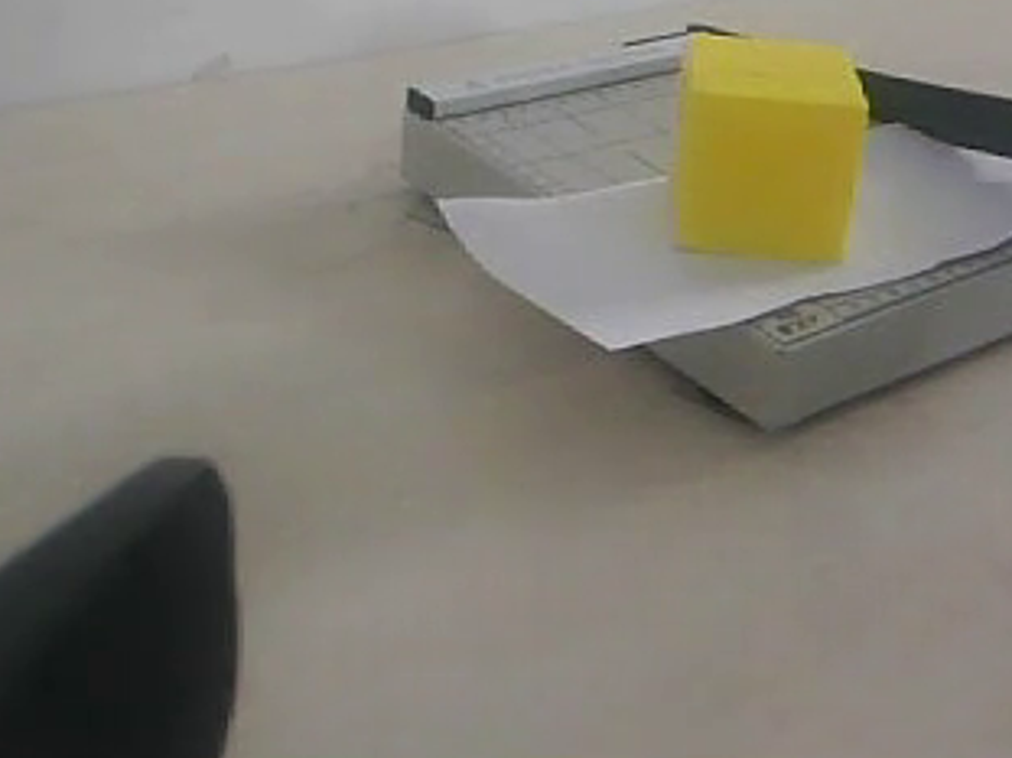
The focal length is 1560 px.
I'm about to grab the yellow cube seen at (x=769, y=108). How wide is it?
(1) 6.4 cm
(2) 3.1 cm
1

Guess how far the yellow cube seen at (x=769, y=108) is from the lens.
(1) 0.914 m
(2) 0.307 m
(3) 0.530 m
3

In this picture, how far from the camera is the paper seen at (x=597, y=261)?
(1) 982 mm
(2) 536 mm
2

